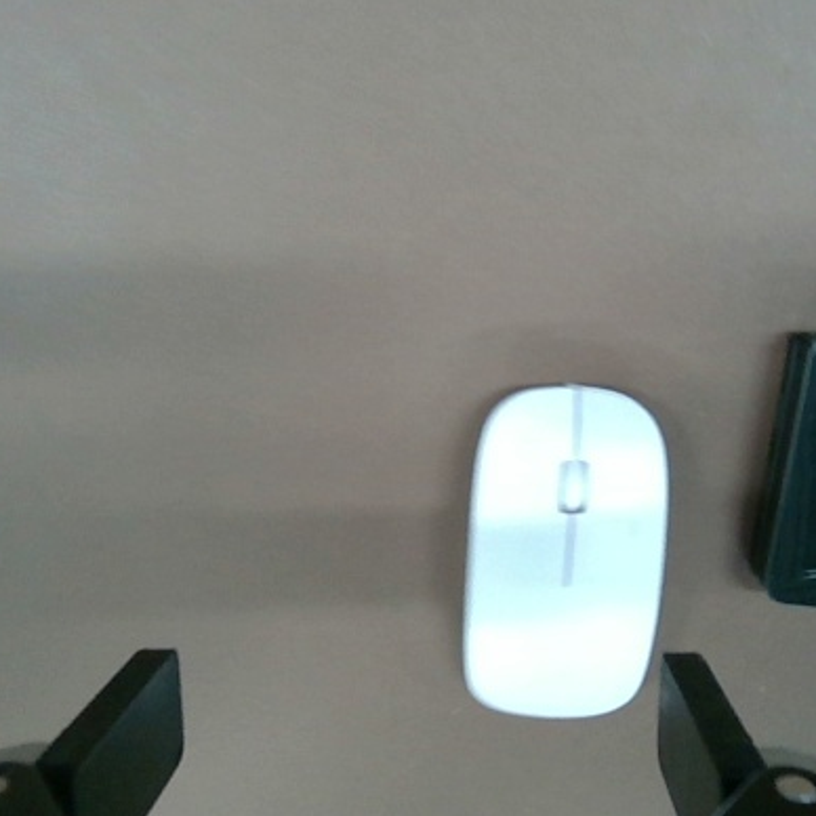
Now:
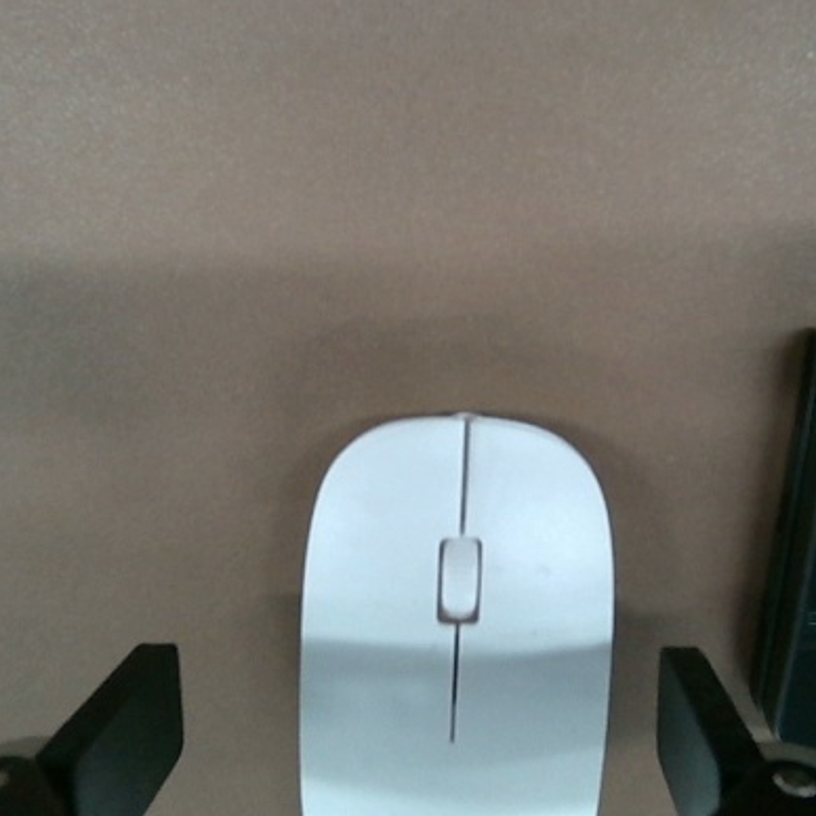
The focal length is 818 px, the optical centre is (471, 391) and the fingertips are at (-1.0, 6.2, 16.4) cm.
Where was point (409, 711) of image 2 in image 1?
[539, 567]
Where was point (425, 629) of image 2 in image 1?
[550, 516]
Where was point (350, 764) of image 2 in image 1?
[502, 602]
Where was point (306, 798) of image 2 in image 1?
[472, 624]
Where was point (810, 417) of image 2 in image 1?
[789, 388]
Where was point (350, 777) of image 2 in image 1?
[501, 610]
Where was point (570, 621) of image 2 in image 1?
[641, 513]
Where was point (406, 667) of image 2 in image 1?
[538, 540]
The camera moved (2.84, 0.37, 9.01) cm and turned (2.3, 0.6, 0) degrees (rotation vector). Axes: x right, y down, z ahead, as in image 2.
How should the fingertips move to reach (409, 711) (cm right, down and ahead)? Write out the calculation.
Same point in image 1: (539, 567)
Lens distortion: small
With the camera's turn undone = (539, 567) rotated by (-2.3, -0.6, 0) degrees = (531, 602)
Disparity in x = 531 − 409 = 122 px
Pixels from centre = 531 − 471 = 60 px
Depth = (focal length × move right − pixels from centre × move ahead) / disparity = (818 × 2.84 − 60 × 9.01) / 122 = (2323.12 − 540.6) / 122 = 1782.52 / 122 = 14.6 cm
Right of the camera = (x − centre x) × depth / focal length = (409 − 471) × 14.6 / 818 = -1.1 cm
Down from the camera = (y − centre y) × depth / focal length = (711 − 391) × 14.6 / 818 = 5.7 cm
Offset = (right, down, depth) − fingertips = (-1.1, 5.7, 14.6) − (-1.0, 6.2, 16.4) = (-0.1, -0.5, -1.8) cm
Is that point where the fingertips would close? yes
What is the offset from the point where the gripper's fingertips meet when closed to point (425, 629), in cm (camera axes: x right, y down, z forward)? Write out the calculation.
Same point in image 1: (550, 516)
Lens distortion: small
With the camera's turn undone = (550, 516) rotated by (-2.3, -0.6, 0) degrees = (542, 550)
Disparity in x = 542 − 425 = 117 px
Pixels from centre = 542 − 471 = 71 px
Depth = (focal length × move right − pixels from centre × move ahead) / disparity = (818 × 2.84 − 71 × 9.01) / 117 = (2323.12 − 639.71) / 117 = 1683.41 / 117 = 14.4 cm
Right of the camera = (x − centre x) × depth / focal length = (425 − 471) × 14.4 / 818 = -0.8 cm
Down from the camera = (y − centre y) × depth / focal length = (629 − 391) × 14.4 / 818 = 4.2 cm
Offset = (right, down, depth) − fingertips = (-0.8, 4.2, 14.4) − (-1.0, 6.2, 16.4) = (0.2, -2.0, -2.0) cm
Is that point where the fingertips would close? no
